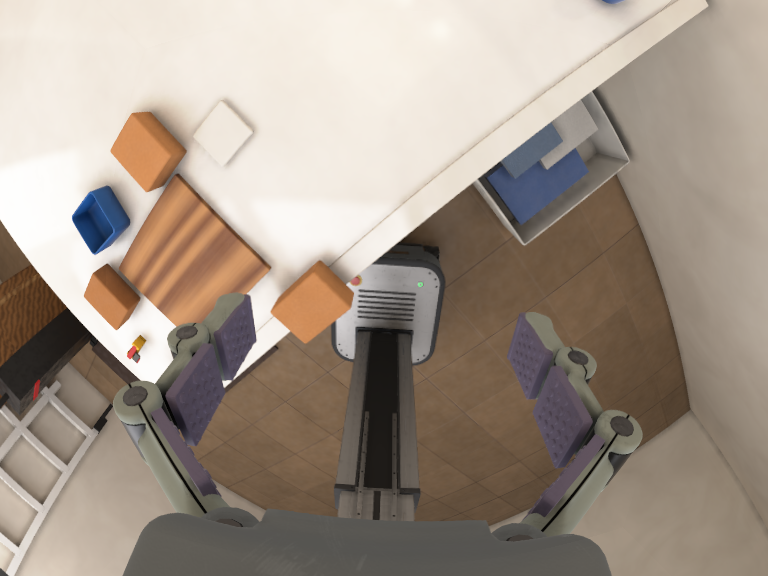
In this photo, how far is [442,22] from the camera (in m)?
0.38

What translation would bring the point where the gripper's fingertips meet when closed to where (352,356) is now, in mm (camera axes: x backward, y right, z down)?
(-1268, -127, 261)

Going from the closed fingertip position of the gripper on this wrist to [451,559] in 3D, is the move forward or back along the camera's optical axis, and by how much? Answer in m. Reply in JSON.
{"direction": "back", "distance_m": 0.100}

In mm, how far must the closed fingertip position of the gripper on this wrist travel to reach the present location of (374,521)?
93

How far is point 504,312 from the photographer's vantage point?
5.204ft

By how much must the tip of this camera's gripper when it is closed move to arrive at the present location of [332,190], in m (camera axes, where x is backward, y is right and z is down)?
(-0.349, -0.073, -0.154)

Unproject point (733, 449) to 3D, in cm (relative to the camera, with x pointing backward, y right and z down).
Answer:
(-127.3, 220.3, 101.8)

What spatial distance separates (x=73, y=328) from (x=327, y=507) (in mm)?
2247

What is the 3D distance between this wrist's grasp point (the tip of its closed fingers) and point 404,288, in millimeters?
1127

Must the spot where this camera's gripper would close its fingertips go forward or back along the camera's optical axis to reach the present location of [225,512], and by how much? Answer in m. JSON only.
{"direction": "back", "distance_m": 0.085}

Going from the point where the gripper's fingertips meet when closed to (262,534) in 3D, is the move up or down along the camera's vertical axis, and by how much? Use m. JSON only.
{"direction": "down", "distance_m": 0.022}

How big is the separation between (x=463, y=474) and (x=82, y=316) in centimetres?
235.7

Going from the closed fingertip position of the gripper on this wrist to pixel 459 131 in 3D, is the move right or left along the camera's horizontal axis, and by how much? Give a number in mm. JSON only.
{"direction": "right", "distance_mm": 104}

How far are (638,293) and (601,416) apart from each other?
192.4 cm

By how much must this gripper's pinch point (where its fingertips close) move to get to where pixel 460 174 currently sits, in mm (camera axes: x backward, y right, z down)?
(-329, 107, -174)

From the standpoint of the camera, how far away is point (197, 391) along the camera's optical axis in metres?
0.09

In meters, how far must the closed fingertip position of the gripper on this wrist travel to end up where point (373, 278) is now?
1.11

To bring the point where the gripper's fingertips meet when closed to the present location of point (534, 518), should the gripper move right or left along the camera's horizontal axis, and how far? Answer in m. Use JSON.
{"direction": "right", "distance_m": 0.034}

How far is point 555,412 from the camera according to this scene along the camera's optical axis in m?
0.10

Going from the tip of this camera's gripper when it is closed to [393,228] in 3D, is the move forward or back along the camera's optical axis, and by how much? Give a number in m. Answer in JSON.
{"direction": "forward", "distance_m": 0.368}
